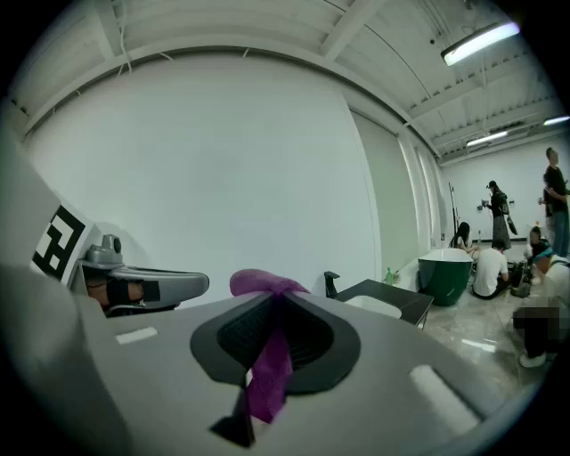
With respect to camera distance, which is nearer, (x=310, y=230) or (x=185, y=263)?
(x=185, y=263)

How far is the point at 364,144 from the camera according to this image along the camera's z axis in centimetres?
137.9

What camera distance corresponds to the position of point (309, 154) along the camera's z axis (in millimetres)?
806

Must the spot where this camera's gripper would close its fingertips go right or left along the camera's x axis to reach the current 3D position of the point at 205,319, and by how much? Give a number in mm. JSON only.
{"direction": "left", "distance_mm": 37}

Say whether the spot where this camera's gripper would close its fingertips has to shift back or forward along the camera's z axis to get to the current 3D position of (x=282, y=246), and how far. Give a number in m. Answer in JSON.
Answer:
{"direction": "forward", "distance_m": 0.591}

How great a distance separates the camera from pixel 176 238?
524 mm

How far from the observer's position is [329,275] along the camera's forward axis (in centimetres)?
70.5

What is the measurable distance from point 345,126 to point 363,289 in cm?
132.3

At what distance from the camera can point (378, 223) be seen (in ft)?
3.255

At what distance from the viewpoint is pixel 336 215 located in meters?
0.837

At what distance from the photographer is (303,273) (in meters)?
0.726

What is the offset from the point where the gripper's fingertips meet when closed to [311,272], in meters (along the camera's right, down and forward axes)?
(0.157, 0.212, 0.638)

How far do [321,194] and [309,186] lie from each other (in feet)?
0.318

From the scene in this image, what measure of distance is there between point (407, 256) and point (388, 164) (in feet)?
4.521

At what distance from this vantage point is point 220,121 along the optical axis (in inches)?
24.60

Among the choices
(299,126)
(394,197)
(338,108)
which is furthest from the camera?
(394,197)

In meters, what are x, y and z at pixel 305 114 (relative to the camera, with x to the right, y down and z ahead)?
(0.148, -0.838, 0.834)

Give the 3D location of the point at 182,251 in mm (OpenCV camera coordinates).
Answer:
(-477, 118, 529)

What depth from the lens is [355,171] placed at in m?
0.947

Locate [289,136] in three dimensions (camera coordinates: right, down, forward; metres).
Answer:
(0.024, -0.572, 0.767)

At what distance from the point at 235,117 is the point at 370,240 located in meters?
1.273

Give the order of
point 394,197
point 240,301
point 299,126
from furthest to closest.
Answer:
point 394,197, point 299,126, point 240,301

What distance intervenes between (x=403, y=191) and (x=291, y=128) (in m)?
1.951

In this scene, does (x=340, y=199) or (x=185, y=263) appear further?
(x=340, y=199)

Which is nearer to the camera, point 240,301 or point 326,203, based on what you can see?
point 240,301

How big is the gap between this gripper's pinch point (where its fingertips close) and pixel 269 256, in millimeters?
576

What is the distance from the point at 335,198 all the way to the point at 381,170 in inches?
48.00
